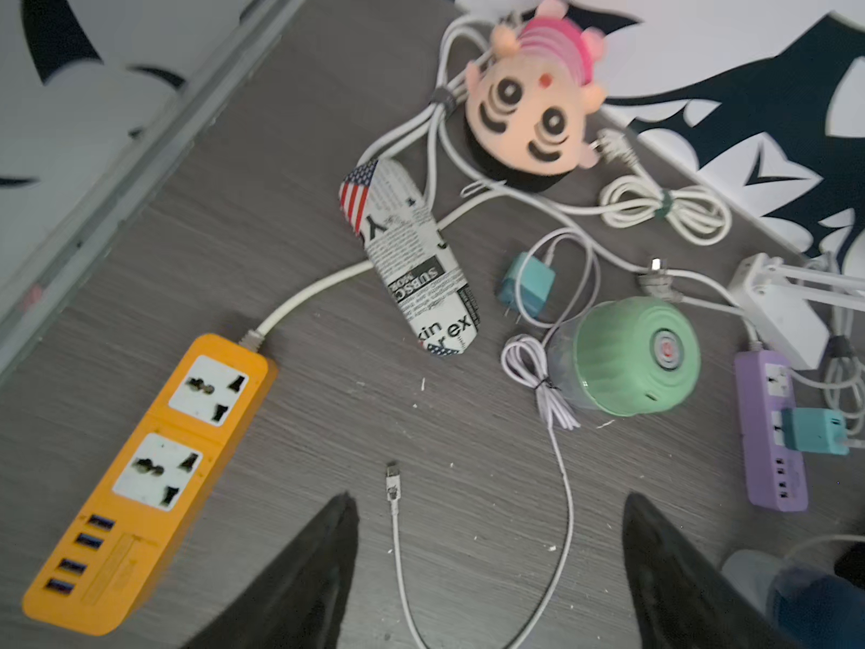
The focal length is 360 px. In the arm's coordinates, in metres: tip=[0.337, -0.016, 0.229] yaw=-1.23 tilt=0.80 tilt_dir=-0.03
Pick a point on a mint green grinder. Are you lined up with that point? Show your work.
Mint green grinder: pixel (624, 357)
Going straight down, the gripper lands at: (388, 452)
Error right in the picture ≈ 0.143 m
Error up in the picture ≈ 0.061 m
Picture right, in the arm's axes = (cos(yaw), sin(yaw)) = (cos(-1.23), sin(-1.23)) = (0.334, -0.942)
Picture up, in the arm's axes = (-sin(yaw), cos(yaw)) = (0.942, 0.334)
Move = error right × picture right + error up × picture up = 0.143 × (0.334, -0.942) + 0.061 × (0.942, 0.334) = (0.105, -0.114) m
New position = tip + move = (0.337, -0.016) + (0.105, -0.114) = (0.442, -0.130) m
Distance to move = √(0.105² + (-0.114)²) = 0.155 m
Lined up (within 0.02 m)? 0.155 ≥ 0.02, so no
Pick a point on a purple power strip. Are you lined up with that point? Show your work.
Purple power strip: pixel (776, 476)
Going straight down, the gripper lands at: (388, 452)
Error right in the picture ≈ 0.390 m
Error up in the picture ≈ -0.033 m
Picture right, in the arm's axes = (cos(yaw), sin(yaw)) = (cos(-1.23), sin(-1.23)) = (0.334, -0.942)
Picture up, in the arm's axes = (-sin(yaw), cos(yaw)) = (0.942, 0.334)
Move = error right × picture right + error up × picture up = 0.390 × (0.334, -0.942) + (-0.033) × (0.942, 0.334) = (0.099, -0.378) m
New position = tip + move = (0.337, -0.016) + (0.099, -0.378) = (0.436, -0.394) m
Distance to move = √(0.099² + (-0.378)²) = 0.391 m
Lined up (within 0.02 m)? 0.391 ≥ 0.02, so no
